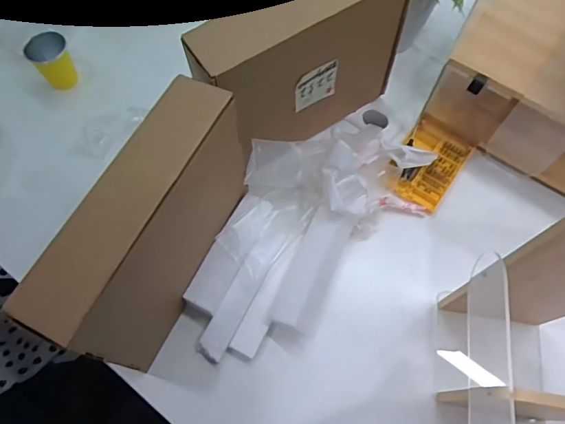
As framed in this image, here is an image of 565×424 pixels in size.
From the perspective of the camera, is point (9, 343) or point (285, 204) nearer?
point (285, 204)

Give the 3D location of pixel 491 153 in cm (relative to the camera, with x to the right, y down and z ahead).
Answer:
(36.8, -10.3, 78.0)

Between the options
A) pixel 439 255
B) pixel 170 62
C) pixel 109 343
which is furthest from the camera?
pixel 170 62

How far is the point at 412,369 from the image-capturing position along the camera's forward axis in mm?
667

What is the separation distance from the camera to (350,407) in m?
0.65

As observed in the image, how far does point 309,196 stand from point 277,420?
1.169 ft

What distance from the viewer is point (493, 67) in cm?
67.2

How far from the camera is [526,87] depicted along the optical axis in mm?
654

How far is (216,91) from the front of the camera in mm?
515

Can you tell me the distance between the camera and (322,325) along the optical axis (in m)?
0.68

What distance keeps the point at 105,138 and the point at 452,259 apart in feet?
2.10

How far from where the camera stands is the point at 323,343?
674 millimetres

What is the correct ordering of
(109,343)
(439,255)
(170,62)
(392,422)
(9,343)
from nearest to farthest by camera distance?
1. (109,343)
2. (392,422)
3. (439,255)
4. (170,62)
5. (9,343)

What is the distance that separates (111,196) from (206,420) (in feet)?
1.24

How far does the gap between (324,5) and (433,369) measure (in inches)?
22.60

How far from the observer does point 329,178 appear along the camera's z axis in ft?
2.24

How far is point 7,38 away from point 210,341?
690mm

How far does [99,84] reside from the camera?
841mm

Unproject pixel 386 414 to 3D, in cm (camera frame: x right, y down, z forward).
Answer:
(15.2, 29.5, 64.6)

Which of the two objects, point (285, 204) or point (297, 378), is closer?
point (297, 378)

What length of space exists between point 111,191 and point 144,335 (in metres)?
0.23

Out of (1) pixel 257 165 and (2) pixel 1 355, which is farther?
(2) pixel 1 355

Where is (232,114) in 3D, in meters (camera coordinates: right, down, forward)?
(-0.061, -0.119, 0.542)
